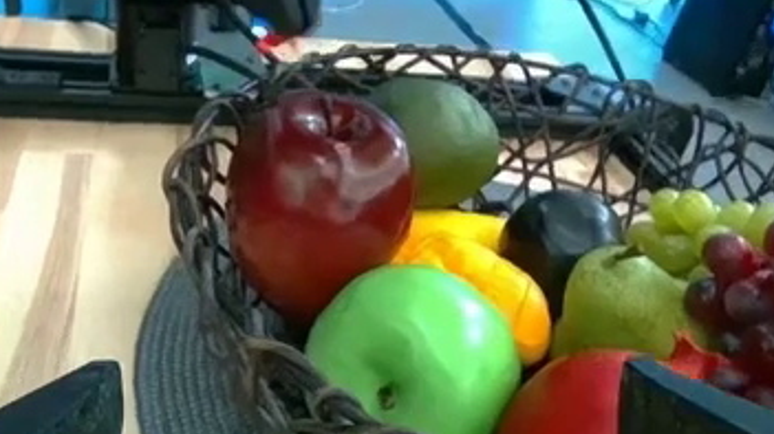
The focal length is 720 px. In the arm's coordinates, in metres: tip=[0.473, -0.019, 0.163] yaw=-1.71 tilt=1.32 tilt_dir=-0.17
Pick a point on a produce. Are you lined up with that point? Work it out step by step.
Produce: at (439, 115)
Going straight down, the gripper lands: below the image
Offset right in the image ≈ 0.058 m
Offset up in the image ≈ 0.252 m
Image right, in the arm's axes = (cos(yaw), sin(yaw)) = (cos(-1.71), sin(-1.71)) = (-0.139, -0.990)
Image up, in the arm's axes = (-sin(yaw), cos(yaw)) = (0.990, -0.139)
Move = offset right × image right + offset up × image up = 0.058 × (-0.139, -0.990) + 0.252 × (0.990, -0.139) = (0.241, -0.092) m
New position = tip + move = (0.473, -0.019) + (0.241, -0.092) = (0.714, -0.111) m
Length of the move = √(0.241² + (-0.092)²) = 0.258 m
Lined up (within 0.02 m)? 0.258 ≥ 0.02, so no
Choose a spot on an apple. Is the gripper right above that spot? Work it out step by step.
Apple: at (411, 346)
Going straight down, the gripper lands: below the image
Offset right in the image ≈ 0.034 m
Offset up in the image ≈ 0.112 m
Image right, in the arm's axes = (cos(yaw), sin(yaw)) = (cos(-1.71), sin(-1.71)) = (-0.139, -0.990)
Image up, in the arm's axes = (-sin(yaw), cos(yaw)) = (0.990, -0.139)
Move = offset right × image right + offset up × image up = 0.034 × (-0.139, -0.990) + 0.112 × (0.990, -0.139) = (0.106, -0.049) m
New position = tip + move = (0.473, -0.019) + (0.106, -0.049) = (0.579, -0.068) m
Length of the move = √(0.106² + (-0.049)²) = 0.117 m
Lined up (within 0.02 m)? 0.117 ≥ 0.02, so no
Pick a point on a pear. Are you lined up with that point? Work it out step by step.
Pear: at (625, 316)
Going straight down, the gripper lands: below the image
Offset right in the image ≈ 0.113 m
Offset up in the image ≈ 0.128 m
Image right, in the arm's axes = (cos(yaw), sin(yaw)) = (cos(-1.71), sin(-1.71)) = (-0.139, -0.990)
Image up, in the arm's axes = (-sin(yaw), cos(yaw)) = (0.990, -0.139)
Move = offset right × image right + offset up × image up = 0.113 × (-0.139, -0.990) + 0.128 × (0.990, -0.139) = (0.111, -0.130) m
New position = tip + move = (0.473, -0.019) + (0.111, -0.130) = (0.584, -0.149) m
Length of the move = √(0.111² + (-0.130)²) = 0.171 m
Lined up (within 0.02 m)? 0.171 ≥ 0.02, so no
